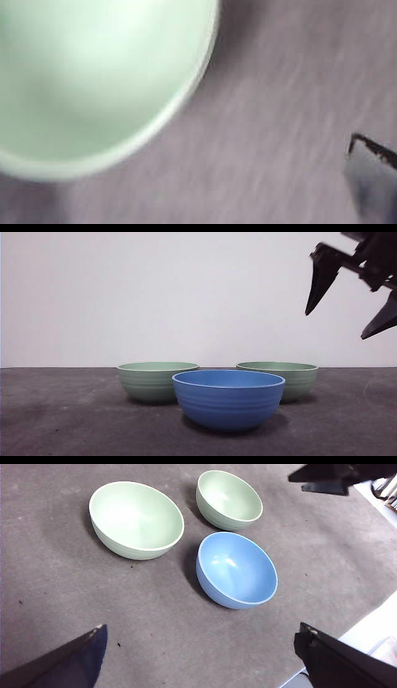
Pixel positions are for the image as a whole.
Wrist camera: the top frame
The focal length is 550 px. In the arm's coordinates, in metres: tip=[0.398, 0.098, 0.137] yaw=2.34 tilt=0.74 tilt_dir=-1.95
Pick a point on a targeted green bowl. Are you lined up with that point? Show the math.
Targeted green bowl: at (75, 11)
Spot straight below the gripper: (250, 175)
Error right in the image ≈ -0.086 m
Error up in the image ≈ 0.082 m
Image right, in the arm's axes = (cos(yaw), sin(yaw)) = (cos(2.34), sin(2.34)) = (-0.696, 0.718)
Image up, in the arm's axes = (-sin(yaw), cos(yaw)) = (-0.718, -0.696)
Move = error right × image right + error up × image up = -0.086 × (-0.696, 0.718) + 0.082 × (-0.718, -0.696) = (0.001, -0.119) m
New position = tip + move = (0.398, 0.098) + (0.001, -0.119) = (0.399, -0.021) m
Distance to move = √(0.001² + (-0.119)²) = 0.119 m
Lined up (within 0.02 m)? 0.119 ≥ 0.02, so no
